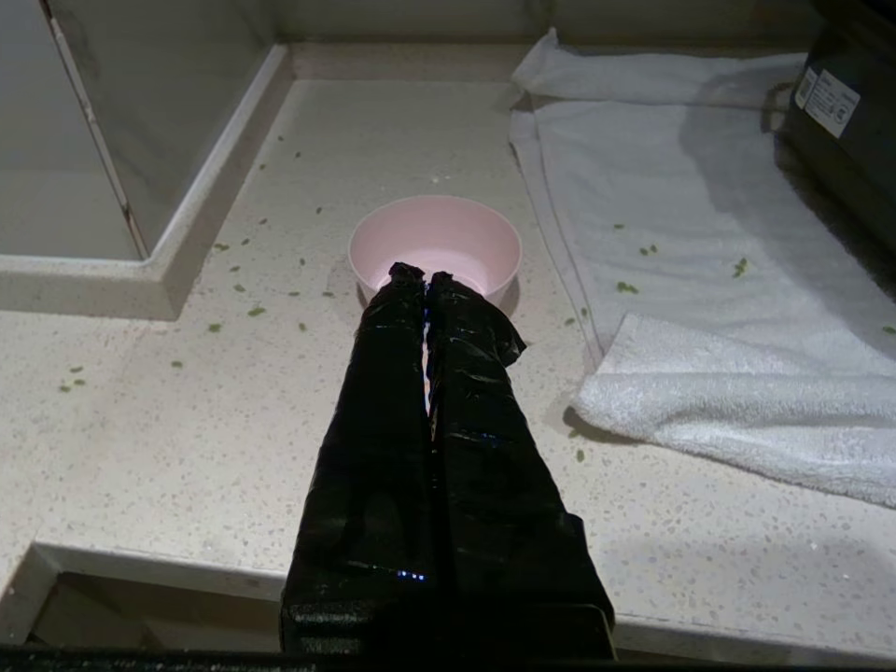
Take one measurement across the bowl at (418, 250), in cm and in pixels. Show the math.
Physical size ≈ 11.9 cm
Endpoints: (348, 246), (522, 257)
Apparent size = √((522 - 348)² + (257 - 246)²) = 174 px
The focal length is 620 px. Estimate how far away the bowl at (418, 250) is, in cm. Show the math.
Distance from the camera = focal length · physical size / apparent size = 620 · 11.9 / 174 = 42.4 cm
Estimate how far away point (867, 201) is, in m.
0.41
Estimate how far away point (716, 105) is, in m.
0.58
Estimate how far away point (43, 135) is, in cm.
35.6
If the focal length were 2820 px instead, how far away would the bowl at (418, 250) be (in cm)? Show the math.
Distance from the camera = focal length · physical size / apparent size = 2820 · 11.9 / 174 = 192.9 cm
